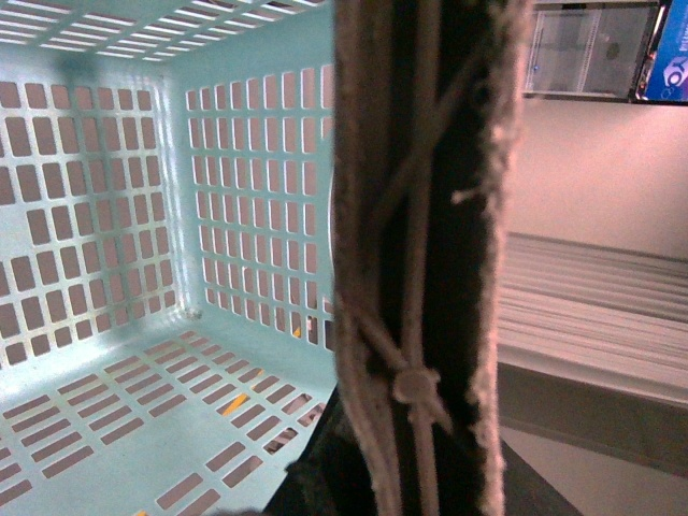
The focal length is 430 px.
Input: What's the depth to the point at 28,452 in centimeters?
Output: 24.0 cm.
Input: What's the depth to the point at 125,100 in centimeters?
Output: 28.3 cm.
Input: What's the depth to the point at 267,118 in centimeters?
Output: 26.9 cm.
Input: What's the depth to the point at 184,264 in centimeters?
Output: 34.5 cm.
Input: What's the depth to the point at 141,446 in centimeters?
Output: 24.8 cm.
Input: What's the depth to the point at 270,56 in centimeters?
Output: 24.7 cm.
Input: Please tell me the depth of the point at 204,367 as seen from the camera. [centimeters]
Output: 31.3 cm.
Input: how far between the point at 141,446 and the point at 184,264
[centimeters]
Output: 14.4 cm.
